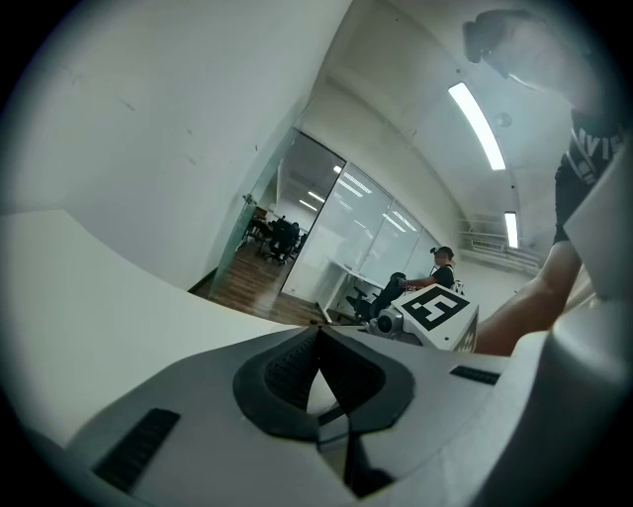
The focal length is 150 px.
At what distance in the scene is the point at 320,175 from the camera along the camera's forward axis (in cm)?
239.6

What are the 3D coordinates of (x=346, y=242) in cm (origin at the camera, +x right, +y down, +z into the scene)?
(48.2, -17.2, 248.6)

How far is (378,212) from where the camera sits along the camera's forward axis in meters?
2.551

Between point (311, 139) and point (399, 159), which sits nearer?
point (311, 139)

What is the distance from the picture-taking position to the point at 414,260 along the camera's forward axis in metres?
3.054

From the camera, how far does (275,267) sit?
317.8cm

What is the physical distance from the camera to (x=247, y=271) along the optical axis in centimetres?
227.3

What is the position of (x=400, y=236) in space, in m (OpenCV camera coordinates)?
(1.654, -0.325, 2.790)

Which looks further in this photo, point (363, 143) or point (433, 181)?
point (433, 181)

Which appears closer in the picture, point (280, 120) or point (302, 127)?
point (280, 120)

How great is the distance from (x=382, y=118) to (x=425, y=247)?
112.88 inches

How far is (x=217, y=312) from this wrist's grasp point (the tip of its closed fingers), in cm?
19.5

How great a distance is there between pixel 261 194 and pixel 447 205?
418.4 centimetres

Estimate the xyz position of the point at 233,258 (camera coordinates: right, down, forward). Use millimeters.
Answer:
(-1475, 117, 2421)

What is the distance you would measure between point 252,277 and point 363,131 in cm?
308.3

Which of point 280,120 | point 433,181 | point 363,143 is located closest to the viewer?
point 280,120

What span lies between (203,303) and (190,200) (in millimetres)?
696

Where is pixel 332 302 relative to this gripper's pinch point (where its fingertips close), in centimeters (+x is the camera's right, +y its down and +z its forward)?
(24.4, 80.6, 236.1)

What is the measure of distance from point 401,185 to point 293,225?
2.366 metres

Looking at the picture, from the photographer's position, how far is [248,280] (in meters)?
2.028

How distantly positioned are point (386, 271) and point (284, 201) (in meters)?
2.465

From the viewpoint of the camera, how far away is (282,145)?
1.555 m

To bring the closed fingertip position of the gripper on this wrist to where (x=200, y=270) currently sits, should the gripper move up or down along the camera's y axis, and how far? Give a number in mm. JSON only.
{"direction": "down", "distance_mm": 112}

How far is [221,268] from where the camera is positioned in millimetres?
1335

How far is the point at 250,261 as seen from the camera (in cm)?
275.7

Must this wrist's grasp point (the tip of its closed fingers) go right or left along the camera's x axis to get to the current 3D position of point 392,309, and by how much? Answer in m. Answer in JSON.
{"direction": "right", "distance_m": 0.073}

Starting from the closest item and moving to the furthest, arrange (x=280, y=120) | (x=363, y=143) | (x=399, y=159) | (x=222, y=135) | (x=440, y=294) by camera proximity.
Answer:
(x=440, y=294)
(x=222, y=135)
(x=280, y=120)
(x=363, y=143)
(x=399, y=159)
